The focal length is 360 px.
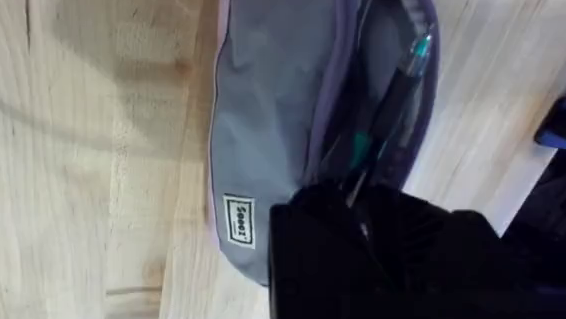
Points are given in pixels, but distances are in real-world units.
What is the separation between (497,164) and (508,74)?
9.2cm

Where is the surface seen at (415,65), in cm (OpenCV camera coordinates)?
(6.3, -4.5, 17.9)

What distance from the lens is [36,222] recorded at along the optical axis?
0.827 feet

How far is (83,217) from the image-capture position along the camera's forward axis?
26.1 centimetres

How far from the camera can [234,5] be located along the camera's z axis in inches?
7.32

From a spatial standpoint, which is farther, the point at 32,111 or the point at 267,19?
the point at 32,111

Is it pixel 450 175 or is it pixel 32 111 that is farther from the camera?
pixel 450 175

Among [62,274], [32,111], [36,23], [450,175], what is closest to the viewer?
[36,23]

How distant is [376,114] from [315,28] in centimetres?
5.3

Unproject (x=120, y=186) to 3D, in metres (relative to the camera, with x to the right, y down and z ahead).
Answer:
(-0.117, 0.019, 0.257)

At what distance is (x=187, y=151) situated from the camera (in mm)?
259

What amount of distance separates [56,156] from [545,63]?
0.382 m

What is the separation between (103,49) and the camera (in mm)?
211

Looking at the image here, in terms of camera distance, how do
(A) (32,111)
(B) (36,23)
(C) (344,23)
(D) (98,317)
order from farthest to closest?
(D) (98,317)
(A) (32,111)
(B) (36,23)
(C) (344,23)

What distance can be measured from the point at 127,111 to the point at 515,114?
32.2 cm

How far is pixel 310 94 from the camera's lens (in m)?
0.178

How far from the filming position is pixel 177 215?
283 millimetres

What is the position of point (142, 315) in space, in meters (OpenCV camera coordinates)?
(-0.128, 0.142, 0.325)

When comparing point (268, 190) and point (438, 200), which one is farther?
point (438, 200)

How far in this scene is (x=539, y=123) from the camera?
34.6 centimetres

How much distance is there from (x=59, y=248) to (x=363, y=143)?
0.776 feet

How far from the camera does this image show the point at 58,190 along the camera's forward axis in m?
0.245

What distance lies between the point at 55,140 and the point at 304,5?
0.580 ft
